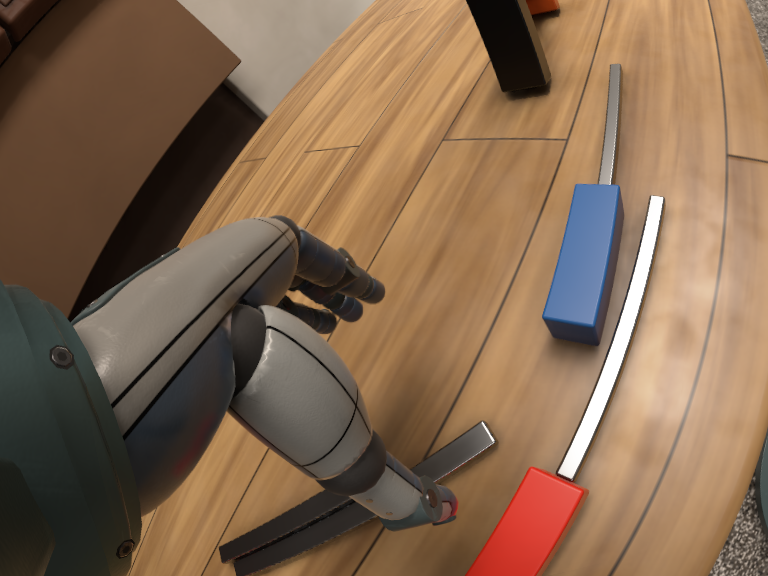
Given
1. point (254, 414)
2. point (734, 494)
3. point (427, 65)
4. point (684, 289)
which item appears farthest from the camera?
point (427, 65)

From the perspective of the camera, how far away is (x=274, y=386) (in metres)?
0.078

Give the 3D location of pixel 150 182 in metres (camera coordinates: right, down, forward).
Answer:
(-1.165, -0.526, 1.639)

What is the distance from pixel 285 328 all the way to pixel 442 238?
25.4 centimetres

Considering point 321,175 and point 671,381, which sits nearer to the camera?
point 671,381

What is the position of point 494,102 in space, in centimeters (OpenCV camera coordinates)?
(11.9, -20.0, 37.3)

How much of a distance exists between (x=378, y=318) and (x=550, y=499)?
0.201m

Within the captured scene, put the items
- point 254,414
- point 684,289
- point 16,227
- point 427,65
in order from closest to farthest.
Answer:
point 254,414 → point 684,289 → point 427,65 → point 16,227

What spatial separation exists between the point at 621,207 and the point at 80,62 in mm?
1874

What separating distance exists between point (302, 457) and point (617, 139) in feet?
0.997

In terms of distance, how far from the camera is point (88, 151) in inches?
47.58

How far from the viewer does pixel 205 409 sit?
0.062 metres

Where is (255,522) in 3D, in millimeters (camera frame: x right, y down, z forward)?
(-114, 207, 285)

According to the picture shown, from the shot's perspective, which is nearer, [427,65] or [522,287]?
[522,287]

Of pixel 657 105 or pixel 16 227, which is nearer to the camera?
pixel 657 105

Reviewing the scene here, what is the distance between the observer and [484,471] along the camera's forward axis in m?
0.210

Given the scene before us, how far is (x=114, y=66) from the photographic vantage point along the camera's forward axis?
3.849 feet

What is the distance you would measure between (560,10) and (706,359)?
48.5 centimetres

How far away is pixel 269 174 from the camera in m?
0.628

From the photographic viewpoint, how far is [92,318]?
59 mm

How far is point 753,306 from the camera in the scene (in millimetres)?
152

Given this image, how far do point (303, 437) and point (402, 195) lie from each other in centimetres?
32.7

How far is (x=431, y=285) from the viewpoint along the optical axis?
30.5 centimetres
